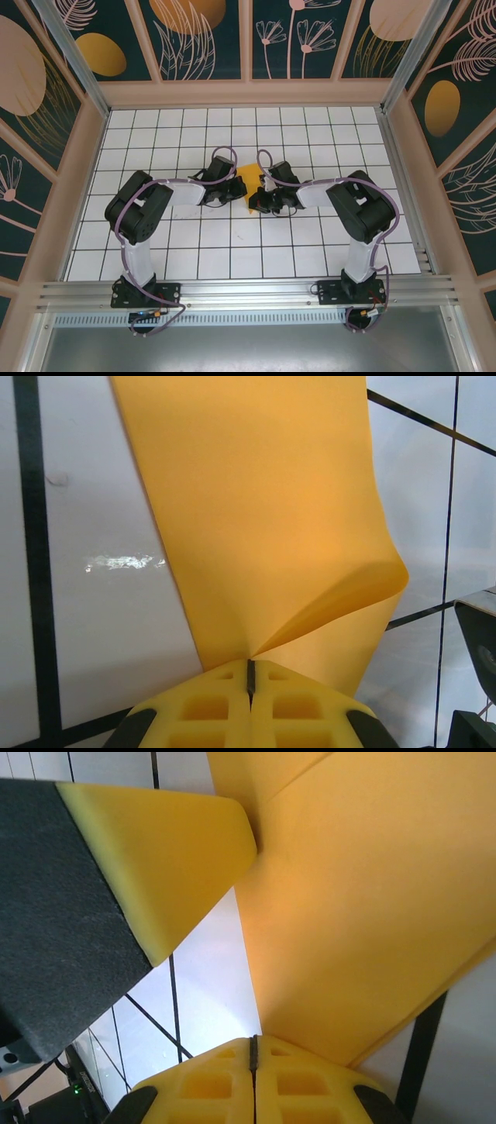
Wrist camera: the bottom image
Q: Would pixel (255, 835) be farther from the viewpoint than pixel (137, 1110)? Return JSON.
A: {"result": true}
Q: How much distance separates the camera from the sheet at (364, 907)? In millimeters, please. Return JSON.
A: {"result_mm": 62}
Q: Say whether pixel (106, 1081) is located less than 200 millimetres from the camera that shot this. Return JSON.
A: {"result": false}
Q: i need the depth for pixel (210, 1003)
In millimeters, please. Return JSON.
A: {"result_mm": 118}
